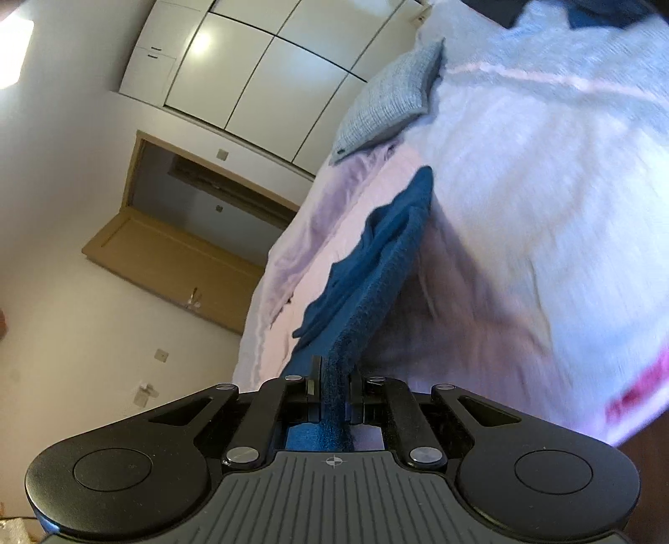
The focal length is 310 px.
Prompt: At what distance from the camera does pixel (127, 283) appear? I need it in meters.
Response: 2.026 m from the camera.

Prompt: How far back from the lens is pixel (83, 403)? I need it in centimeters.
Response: The depth is 134.1 cm.

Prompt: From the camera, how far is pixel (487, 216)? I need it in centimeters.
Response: Looks like 34.5 cm.

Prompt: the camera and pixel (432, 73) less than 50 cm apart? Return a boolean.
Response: false

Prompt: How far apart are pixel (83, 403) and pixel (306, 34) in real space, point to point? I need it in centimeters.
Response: It comes to 274.4 cm.

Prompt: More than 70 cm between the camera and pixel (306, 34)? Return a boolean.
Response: true

